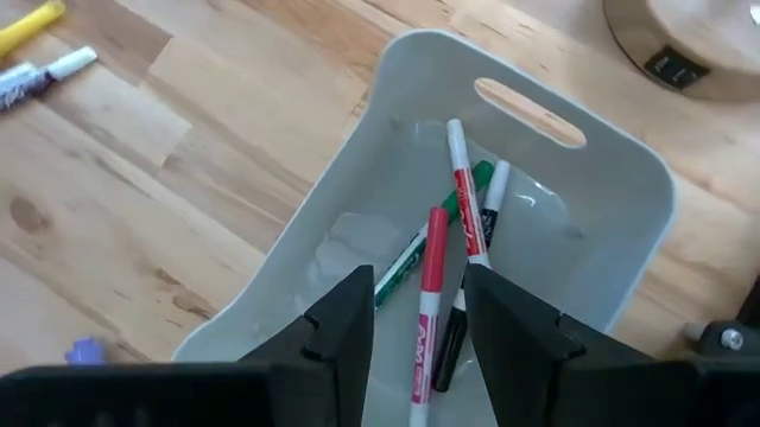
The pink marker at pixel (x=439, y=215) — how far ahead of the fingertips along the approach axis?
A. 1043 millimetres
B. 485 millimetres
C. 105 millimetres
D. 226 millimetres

C

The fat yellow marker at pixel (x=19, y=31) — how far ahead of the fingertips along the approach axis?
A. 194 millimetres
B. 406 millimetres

A

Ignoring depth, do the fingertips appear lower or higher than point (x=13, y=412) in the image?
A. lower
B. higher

B

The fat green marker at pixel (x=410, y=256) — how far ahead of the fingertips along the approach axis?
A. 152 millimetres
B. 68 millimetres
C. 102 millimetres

C

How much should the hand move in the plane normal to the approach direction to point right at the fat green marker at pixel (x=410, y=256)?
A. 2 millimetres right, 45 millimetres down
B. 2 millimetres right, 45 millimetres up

A

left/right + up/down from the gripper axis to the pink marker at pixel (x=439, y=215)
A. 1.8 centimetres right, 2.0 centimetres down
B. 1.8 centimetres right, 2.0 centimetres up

A

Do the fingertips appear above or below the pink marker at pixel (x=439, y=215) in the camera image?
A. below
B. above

A

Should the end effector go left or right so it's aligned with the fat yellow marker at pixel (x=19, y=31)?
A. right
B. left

B

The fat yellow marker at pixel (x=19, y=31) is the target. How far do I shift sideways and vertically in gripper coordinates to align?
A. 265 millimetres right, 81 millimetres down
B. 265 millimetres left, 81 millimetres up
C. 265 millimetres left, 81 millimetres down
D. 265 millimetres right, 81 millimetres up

B

